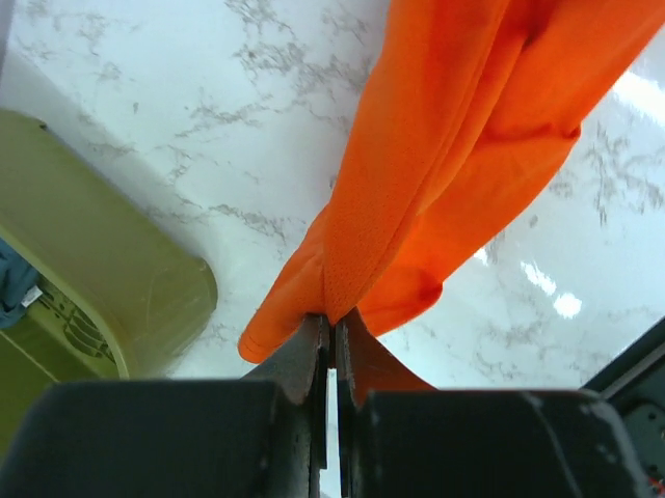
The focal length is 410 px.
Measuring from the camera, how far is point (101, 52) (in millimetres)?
420

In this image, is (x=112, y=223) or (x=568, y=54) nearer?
(x=568, y=54)

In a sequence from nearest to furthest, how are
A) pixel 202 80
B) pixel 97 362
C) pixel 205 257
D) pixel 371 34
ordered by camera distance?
pixel 371 34 < pixel 202 80 < pixel 205 257 < pixel 97 362

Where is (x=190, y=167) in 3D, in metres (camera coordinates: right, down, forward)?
(-0.157, -0.088, 0.431)

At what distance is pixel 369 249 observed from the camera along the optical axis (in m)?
0.14

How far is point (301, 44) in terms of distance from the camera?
0.36m

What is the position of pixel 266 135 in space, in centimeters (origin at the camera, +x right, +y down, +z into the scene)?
(-7.0, -11.3, 39.8)

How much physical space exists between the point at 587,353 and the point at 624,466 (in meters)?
0.41

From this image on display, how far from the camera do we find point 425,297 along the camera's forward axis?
0.37 meters

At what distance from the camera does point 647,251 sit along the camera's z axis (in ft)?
1.10

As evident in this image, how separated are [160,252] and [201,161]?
0.10m

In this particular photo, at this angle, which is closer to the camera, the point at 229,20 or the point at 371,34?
the point at 371,34

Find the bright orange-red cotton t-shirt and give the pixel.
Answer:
(437, 156)

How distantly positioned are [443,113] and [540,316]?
0.26 meters

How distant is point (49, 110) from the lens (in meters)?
0.46

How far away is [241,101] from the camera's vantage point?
1.294ft

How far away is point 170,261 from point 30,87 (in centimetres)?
26.8

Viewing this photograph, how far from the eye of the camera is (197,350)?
1.658 feet
